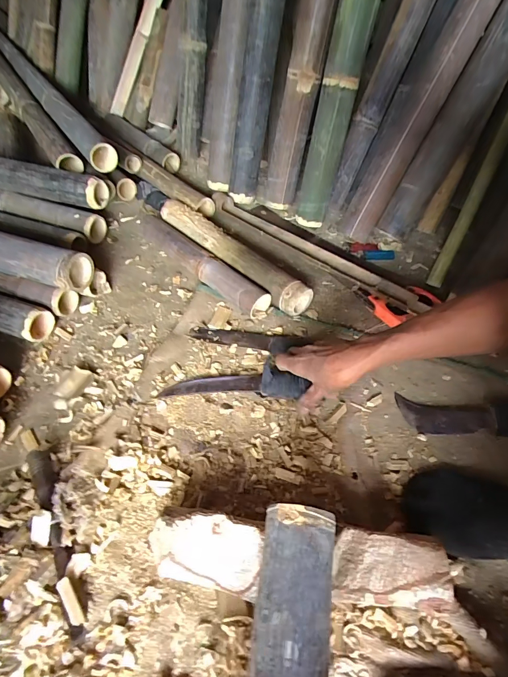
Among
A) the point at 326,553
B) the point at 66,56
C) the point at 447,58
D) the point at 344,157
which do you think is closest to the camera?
the point at 326,553

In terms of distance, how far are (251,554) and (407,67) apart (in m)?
0.919

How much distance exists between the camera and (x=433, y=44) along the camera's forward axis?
2.323 feet

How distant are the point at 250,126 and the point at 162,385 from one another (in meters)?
0.608

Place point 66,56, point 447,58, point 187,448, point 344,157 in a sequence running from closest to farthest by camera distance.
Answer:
point 187,448 → point 447,58 → point 344,157 → point 66,56

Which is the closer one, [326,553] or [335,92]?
[326,553]

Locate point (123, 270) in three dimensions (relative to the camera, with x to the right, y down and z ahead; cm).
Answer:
(-28.5, -14.9, 79.0)

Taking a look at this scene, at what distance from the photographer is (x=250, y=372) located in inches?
24.50

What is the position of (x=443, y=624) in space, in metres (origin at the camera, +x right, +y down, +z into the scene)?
(0.212, 0.319, 0.403)

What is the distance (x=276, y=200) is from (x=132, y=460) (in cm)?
67.1

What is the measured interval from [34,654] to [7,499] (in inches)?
7.39

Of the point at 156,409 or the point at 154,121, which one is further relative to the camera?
the point at 154,121

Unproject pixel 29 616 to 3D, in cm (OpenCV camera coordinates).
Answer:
(-25.4, 31.5, 40.8)

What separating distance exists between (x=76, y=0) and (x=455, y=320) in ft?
4.532

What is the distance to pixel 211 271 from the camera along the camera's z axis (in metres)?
0.703

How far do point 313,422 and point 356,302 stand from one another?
11.08 inches

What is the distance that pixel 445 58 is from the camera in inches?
26.43

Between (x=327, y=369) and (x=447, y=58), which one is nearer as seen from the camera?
(x=327, y=369)

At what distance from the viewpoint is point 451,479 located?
1.634 ft

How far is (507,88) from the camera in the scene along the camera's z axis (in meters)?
0.675

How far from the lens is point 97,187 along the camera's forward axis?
2.629ft

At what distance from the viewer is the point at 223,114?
0.828 meters

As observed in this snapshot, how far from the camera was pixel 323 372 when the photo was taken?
1.673ft
